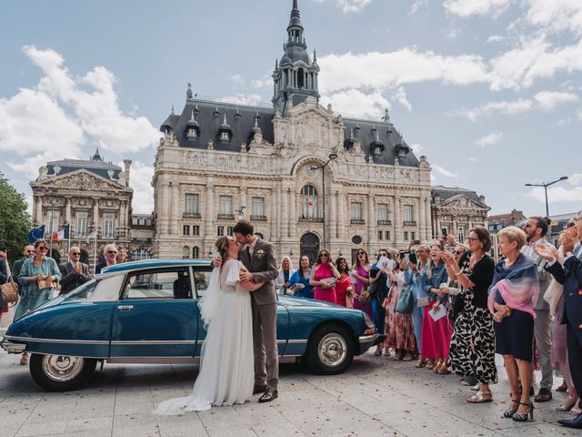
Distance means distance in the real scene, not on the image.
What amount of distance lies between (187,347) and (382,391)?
306cm

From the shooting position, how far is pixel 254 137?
51.6m

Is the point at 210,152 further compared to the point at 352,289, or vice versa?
the point at 210,152

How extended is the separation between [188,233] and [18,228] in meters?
16.2

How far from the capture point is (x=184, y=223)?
47.9 m

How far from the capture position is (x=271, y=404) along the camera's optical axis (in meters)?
5.86

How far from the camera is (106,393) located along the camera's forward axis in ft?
21.2

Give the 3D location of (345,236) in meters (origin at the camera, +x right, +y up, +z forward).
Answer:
(6.54, -2.14, 52.94)

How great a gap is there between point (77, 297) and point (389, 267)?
22.1 feet

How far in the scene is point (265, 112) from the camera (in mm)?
55750

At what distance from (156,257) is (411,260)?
40.6 m

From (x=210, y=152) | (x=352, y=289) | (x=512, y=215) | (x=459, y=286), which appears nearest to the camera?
(x=459, y=286)

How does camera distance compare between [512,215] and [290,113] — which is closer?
[290,113]

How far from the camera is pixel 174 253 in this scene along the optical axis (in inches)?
1825

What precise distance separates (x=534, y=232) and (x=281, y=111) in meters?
50.2

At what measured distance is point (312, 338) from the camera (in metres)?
7.65

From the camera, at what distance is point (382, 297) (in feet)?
35.5

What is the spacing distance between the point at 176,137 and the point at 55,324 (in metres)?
45.3

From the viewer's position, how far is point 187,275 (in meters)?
7.13

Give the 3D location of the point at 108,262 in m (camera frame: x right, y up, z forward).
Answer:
(-4.29, -1.04, 10.31)

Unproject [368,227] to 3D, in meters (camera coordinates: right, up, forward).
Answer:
(9.65, -1.07, 54.41)

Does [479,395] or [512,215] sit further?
[512,215]

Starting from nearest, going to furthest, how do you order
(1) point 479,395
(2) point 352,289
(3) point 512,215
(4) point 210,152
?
(1) point 479,395 → (2) point 352,289 → (4) point 210,152 → (3) point 512,215
